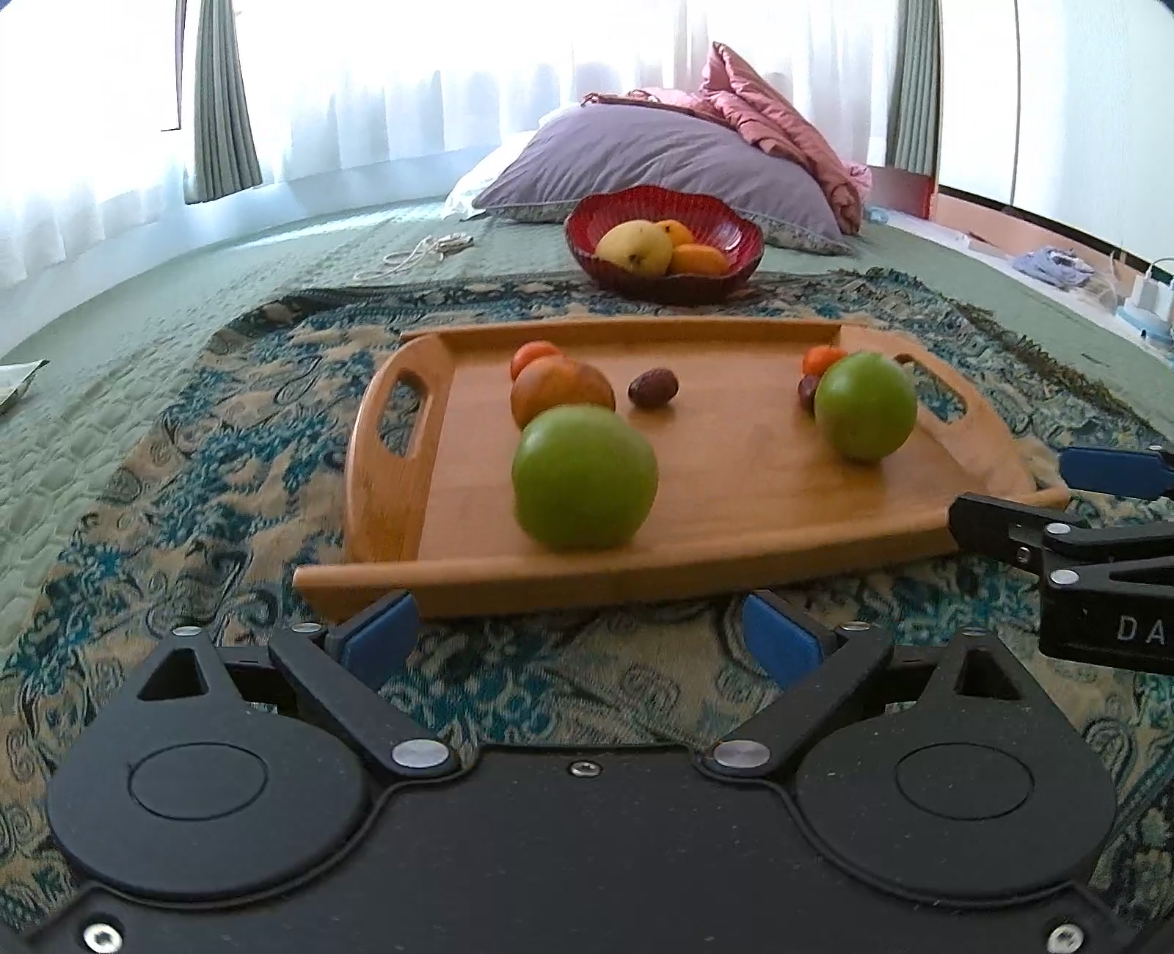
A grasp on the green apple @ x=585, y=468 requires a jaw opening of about 54 mm.
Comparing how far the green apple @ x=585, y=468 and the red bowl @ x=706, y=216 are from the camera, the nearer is the green apple.
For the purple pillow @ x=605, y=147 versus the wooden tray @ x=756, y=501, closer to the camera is the wooden tray.
